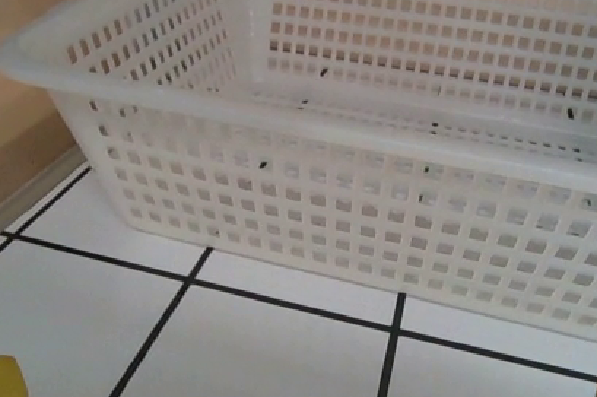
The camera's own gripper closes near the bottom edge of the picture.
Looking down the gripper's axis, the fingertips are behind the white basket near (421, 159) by ten centimetres.
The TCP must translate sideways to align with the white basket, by four centimetres to the right.
